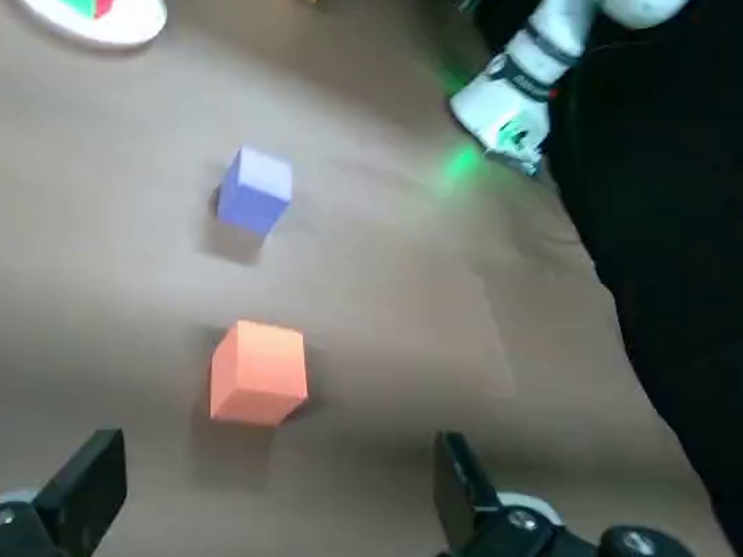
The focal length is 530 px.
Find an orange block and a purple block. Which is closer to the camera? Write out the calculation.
Orange block: at (258, 363), depth ≈ 41.9 cm
Purple block: at (256, 197), depth ≈ 54.6 cm
Compare the depths: 41.9 < 54.6
Closer to the camera: orange block
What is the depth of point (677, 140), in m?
0.87
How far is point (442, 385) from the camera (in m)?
0.60
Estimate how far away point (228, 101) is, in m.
0.70
